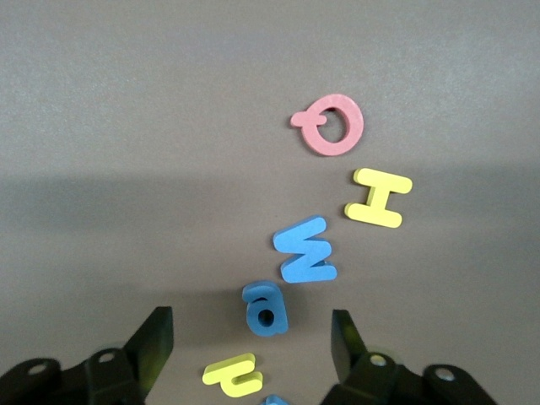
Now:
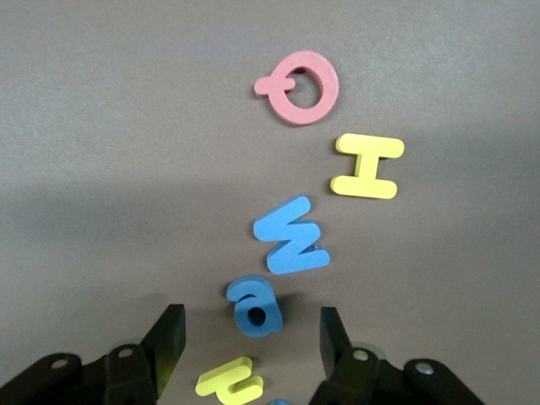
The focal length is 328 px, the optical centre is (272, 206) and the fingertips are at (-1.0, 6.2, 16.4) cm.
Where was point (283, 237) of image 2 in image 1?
[298, 251]
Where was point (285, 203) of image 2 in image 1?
[304, 221]
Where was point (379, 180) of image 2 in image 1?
[387, 211]
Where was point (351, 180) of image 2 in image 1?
[363, 208]
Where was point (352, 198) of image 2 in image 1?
[362, 223]
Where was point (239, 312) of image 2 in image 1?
[251, 312]
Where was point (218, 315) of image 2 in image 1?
[231, 312]
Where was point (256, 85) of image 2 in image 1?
[293, 118]
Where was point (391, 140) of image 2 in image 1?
[401, 178]
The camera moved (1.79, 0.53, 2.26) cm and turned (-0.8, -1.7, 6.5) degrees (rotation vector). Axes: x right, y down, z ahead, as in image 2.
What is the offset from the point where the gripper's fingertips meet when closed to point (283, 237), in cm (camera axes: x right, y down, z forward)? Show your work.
In image 1: (298, 251)
Lens distortion: small
With the camera's turn undone = (298, 251) rotated by (0.8, 1.7, -6.5) degrees = (312, 243)
Parallax in x = 312 - 283 = 29 px
Pixels from centre = 312 - 272 = 40 px
Depth = (focal length * move right - pixels from centre * move ahead) / parallax = (328 * 1.79 - 40 * 2.26) / 29 = (587.12 - 90.4) / 29 = 496.72 / 29 = 17.1 cm
Right of the camera = (x - centre x) * depth / focal length = (283 - 272) * 17.1 / 328 = 0.6 cm
Down from the camera = (y - centre y) * depth / focal length = (237 - 206) * 17.1 / 328 = 1.6 cm
Offset = (right, down, depth) - fingertips = (0.6, 1.6, 17.1) - (-1.0, 6.2, 16.4) = (1.6, -4.6, 0.7) cm
Between the fingers? no
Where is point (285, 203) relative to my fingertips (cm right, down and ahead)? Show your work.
In image 1: (304, 221)
Lens distortion: small
With the camera's turn undone = (304, 221) rotated by (0.8, 1.7, -6.5) degrees = (315, 212)
Parallax in x = 315 - 285 = 30 px
Pixels from centre = 315 - 272 = 43 px
Depth = (focal length * move right - pixels from centre * move ahead) / parallax = (328 * 1.79 - 43 * 2.26) / 30 = (587.12 - 97.18) / 30 = 489.94 / 30 = 16.3 cm
Right of the camera = (x - centre x) * depth / focal length = (285 - 272) * 16.3 / 328 = 0.6 cm
Down from the camera = (y - centre y) * depth / focal length = (203 - 206) * 16.3 / 328 = -0.1 cm
Offset = (right, down, depth) - fingertips = (0.6, -0.1, 16.3) - (-1.0, 6.2, 16.4) = (1.6, -6.3, -0.1) cm
Between the fingers? no
